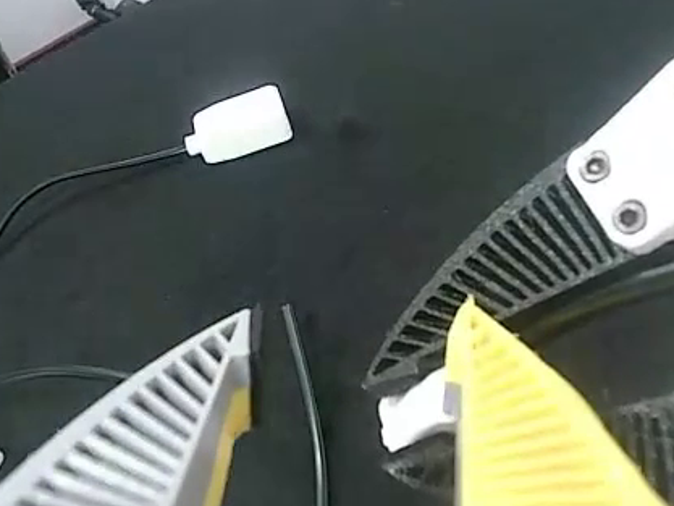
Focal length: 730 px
Input: Which of the point at (x=482, y=261) and the point at (x=655, y=26) is at the greater distance from the camera?
Output: the point at (x=655, y=26)
Input: Which of the point at (x=487, y=71) and the point at (x=91, y=484) is at the greater distance from the camera?
Output: the point at (x=487, y=71)
Input: Which of the point at (x=54, y=63) and the point at (x=650, y=63) is at the greater distance from the camera?
Output: the point at (x=54, y=63)
Input: How far from the camera would you say the point at (x=107, y=288) is, in cm?
Output: about 33.9 cm
